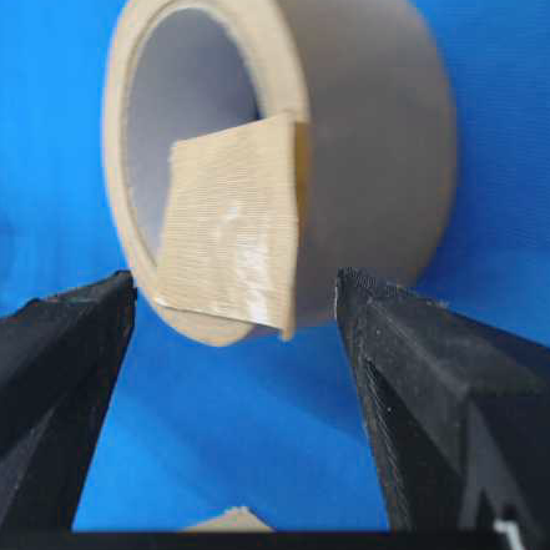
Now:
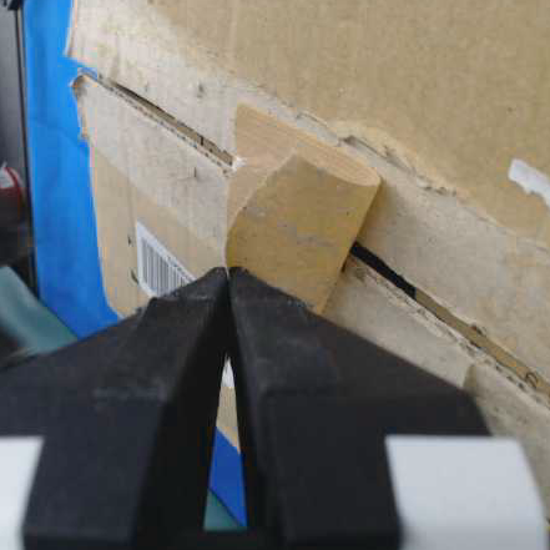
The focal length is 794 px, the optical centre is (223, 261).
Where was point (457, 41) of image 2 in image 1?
out of view
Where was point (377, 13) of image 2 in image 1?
out of view
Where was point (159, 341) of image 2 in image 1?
on the gripper
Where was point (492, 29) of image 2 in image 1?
out of view
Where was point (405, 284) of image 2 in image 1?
out of view
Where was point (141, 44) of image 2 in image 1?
out of view
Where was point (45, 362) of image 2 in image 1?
on the gripper
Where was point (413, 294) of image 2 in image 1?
out of view
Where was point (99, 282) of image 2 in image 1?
out of view
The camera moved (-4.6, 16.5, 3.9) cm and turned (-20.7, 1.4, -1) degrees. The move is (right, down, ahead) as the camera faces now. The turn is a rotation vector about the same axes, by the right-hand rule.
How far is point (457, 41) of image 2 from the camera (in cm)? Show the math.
Match in image 1: out of view, so can't triangulate
Depth ~ 14.1 cm
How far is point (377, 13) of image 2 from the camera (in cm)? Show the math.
Match in image 1: out of view, so can't triangulate
Depth ~ 15.5 cm
